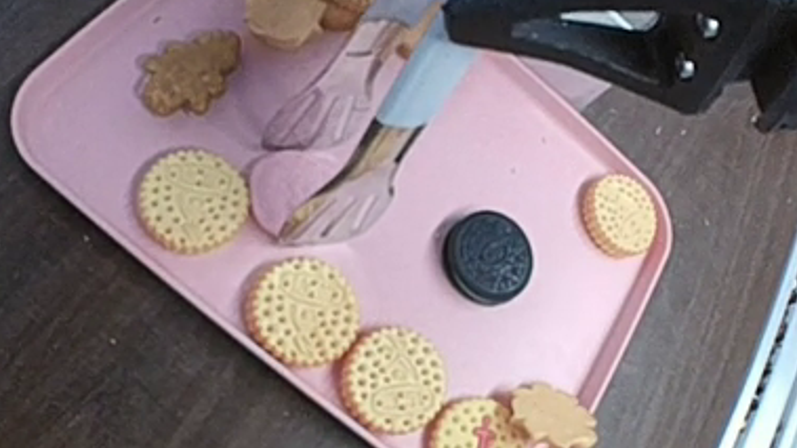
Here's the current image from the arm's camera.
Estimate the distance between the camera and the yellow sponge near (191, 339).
no yellow sponge in view
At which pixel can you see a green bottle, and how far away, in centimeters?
no green bottle visible
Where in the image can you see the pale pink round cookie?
(278, 192)
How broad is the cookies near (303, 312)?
4.9 cm
